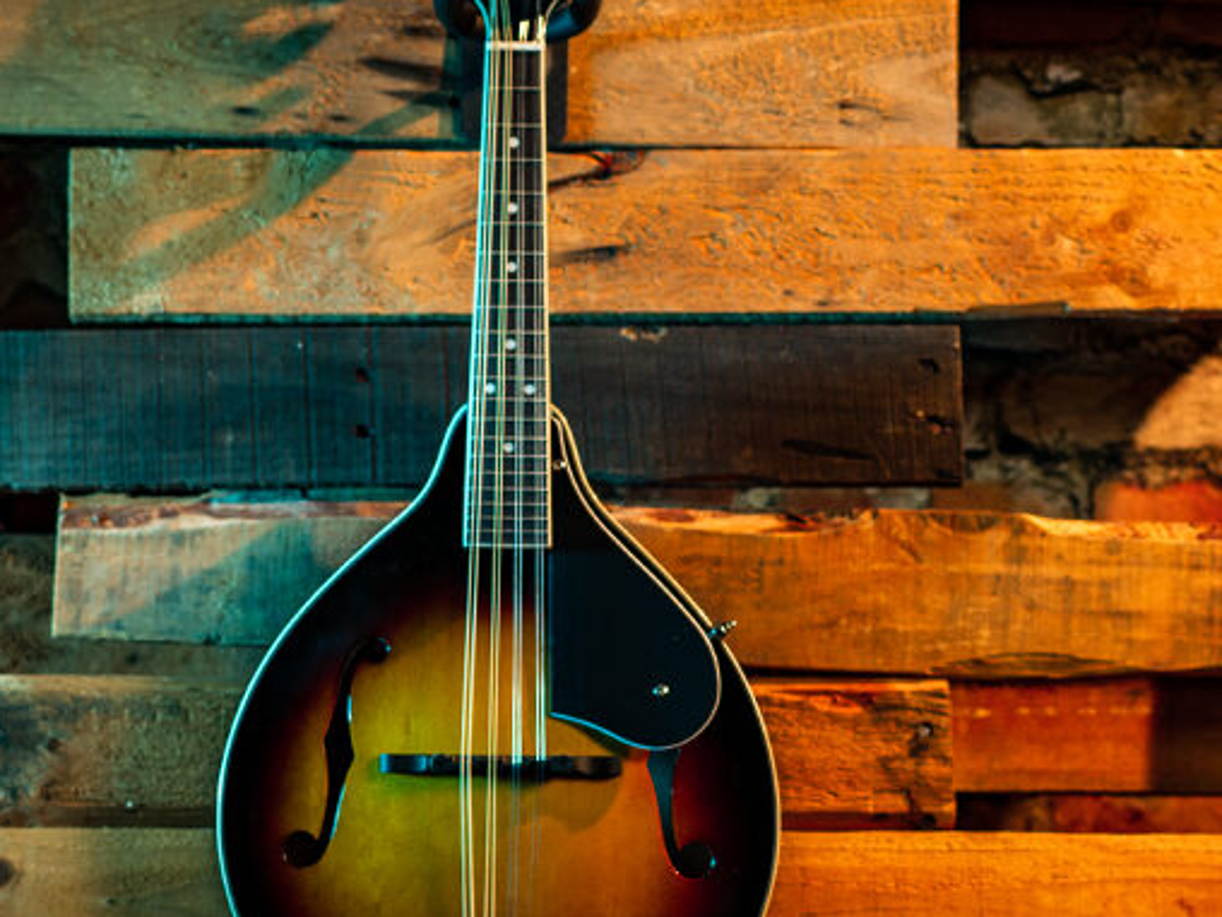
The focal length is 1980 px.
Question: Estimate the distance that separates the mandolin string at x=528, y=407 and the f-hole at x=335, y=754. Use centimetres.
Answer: 19.2 cm

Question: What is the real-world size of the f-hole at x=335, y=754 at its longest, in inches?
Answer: 4.5 in

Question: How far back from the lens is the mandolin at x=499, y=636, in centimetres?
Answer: 96.4 cm

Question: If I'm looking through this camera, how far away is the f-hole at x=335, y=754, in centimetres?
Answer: 95.9 cm

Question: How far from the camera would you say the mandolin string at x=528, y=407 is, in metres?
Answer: 0.964 m

